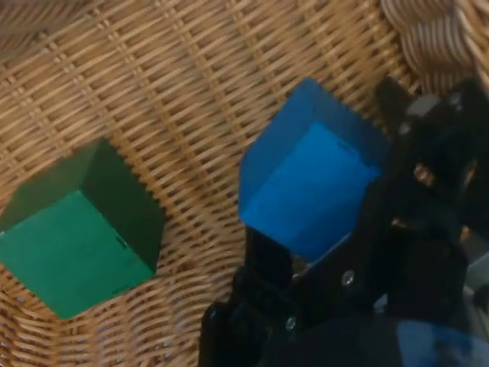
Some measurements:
Before I pick it up, is the green block at (78,232) wider than 20 cm? Yes or no?
no
Which has the lower depth value, the wicker basket at (179,80) or the blue block at (308,170)?
the blue block
Depth reading at the green block at (78,232)?
approx. 23.1 cm
